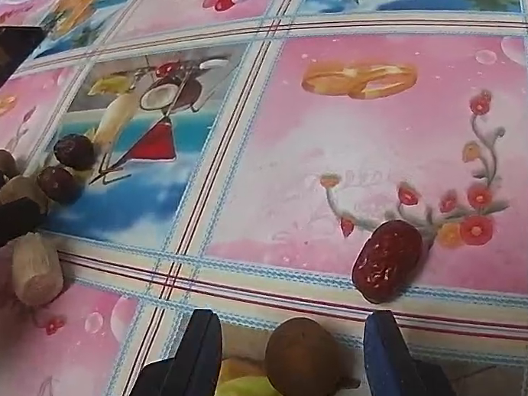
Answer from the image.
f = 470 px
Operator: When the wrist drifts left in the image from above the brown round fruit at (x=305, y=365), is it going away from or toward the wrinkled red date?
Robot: Away from
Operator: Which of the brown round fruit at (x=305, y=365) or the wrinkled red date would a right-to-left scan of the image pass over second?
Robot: The brown round fruit
